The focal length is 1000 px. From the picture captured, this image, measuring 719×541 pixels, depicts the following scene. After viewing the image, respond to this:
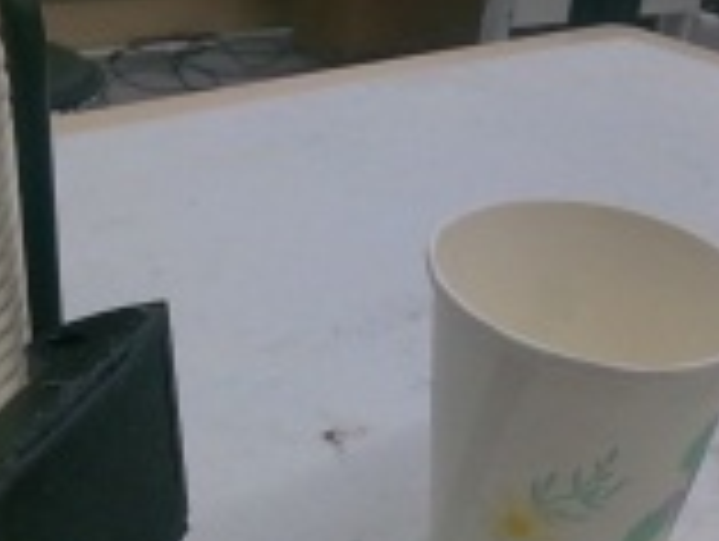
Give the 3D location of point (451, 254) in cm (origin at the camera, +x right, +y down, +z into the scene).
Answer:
(2.0, -0.3, 21.4)

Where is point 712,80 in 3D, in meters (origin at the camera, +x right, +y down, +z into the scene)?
(0.233, -0.125, 0.647)

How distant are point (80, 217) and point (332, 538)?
0.650 ft

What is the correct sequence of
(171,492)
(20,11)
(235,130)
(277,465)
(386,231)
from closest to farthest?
1. (171,492)
2. (20,11)
3. (277,465)
4. (386,231)
5. (235,130)

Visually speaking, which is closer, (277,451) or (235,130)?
(277,451)

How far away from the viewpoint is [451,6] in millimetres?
2820

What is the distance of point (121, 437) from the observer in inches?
3.58

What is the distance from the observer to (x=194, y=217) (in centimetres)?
39.8

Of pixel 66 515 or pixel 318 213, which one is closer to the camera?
pixel 66 515

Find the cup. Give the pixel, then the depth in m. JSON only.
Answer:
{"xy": [593, 419], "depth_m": 0.177}

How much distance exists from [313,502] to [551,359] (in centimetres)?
10.1

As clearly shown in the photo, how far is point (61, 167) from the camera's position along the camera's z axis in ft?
1.423

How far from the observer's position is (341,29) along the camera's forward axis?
2734mm

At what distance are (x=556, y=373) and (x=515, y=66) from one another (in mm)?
482

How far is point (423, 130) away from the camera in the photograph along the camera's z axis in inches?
20.01

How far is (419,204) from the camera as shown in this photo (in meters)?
0.426

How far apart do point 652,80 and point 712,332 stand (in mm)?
463

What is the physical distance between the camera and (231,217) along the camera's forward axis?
0.401 metres
